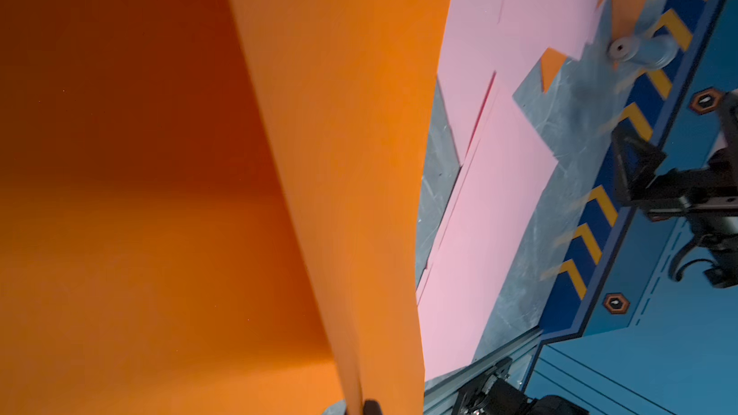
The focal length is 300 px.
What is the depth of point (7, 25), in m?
0.083
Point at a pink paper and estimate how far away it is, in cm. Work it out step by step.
Position in the image: (508, 167)
Opposite edges: (433, 376), (525, 118)
Span in pixels = √((525 − 433)² + (376 − 118)²) = 274 px
True span ≈ 29.5 cm
Depth = focal length × true span / span in pixels = 300 × 29.5 / 274 = 32.3 cm
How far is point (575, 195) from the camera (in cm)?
55.9
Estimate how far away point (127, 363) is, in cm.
13.2
